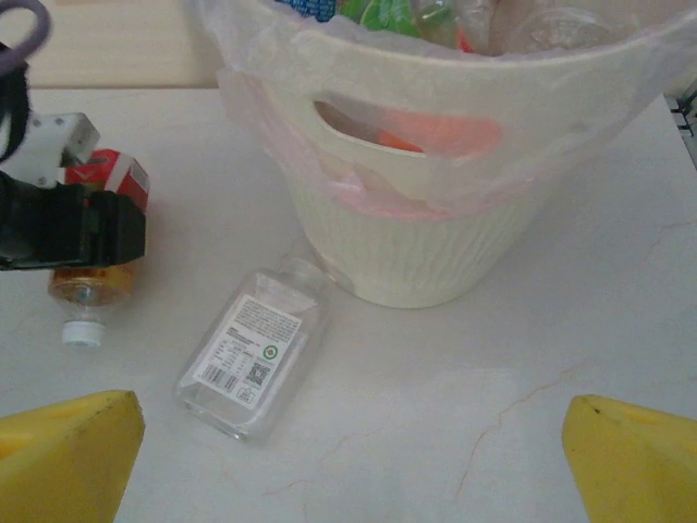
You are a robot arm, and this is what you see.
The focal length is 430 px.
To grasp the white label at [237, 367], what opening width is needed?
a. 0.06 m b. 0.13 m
a
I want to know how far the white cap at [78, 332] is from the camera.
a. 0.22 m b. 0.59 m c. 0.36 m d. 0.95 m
c
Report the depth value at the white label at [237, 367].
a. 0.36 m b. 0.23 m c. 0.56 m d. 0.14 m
a
